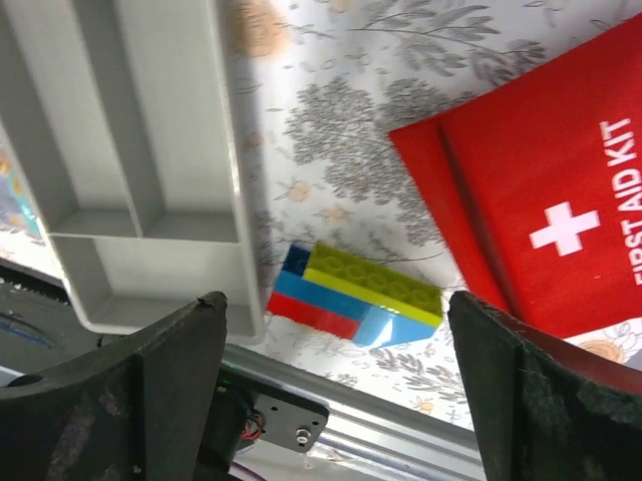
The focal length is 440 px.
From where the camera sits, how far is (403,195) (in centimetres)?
27.4

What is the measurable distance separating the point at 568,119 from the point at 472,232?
0.077 m

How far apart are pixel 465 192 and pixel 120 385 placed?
205mm

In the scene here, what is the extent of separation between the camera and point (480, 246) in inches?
10.12

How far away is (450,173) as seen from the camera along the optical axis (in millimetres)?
235

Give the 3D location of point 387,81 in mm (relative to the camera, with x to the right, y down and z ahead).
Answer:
(37, -88, 239)

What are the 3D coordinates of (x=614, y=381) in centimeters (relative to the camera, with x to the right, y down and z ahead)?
(4.7, 2.3, 6.7)

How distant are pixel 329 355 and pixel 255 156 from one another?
0.178 meters

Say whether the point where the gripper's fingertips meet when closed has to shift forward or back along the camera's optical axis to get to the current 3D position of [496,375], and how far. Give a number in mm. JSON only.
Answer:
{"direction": "back", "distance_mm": 47}

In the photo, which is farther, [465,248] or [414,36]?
[465,248]

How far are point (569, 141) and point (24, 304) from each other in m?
0.435

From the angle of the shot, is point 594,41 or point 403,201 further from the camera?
point 403,201

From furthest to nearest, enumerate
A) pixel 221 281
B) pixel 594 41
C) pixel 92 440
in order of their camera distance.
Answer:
pixel 221 281 > pixel 594 41 > pixel 92 440

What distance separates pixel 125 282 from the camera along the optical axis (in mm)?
350

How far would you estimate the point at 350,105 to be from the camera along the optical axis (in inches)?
9.82

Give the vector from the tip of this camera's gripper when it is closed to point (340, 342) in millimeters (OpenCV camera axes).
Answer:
(10, 63, 202)

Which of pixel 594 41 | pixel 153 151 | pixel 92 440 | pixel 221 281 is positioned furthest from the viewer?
pixel 221 281

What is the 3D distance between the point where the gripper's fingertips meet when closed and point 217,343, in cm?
4.2

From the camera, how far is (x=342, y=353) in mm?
357

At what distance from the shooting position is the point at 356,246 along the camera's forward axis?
0.300 metres

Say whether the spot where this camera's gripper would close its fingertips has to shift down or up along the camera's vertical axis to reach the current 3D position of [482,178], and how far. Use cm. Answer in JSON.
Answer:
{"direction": "up", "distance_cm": 5.3}

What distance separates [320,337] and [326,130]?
0.561 feet

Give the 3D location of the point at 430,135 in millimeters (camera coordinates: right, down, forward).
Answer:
(59, -57, 232)

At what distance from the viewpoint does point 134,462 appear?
0.084m

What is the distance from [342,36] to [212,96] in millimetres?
85

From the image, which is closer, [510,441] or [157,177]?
[510,441]

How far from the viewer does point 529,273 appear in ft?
0.863
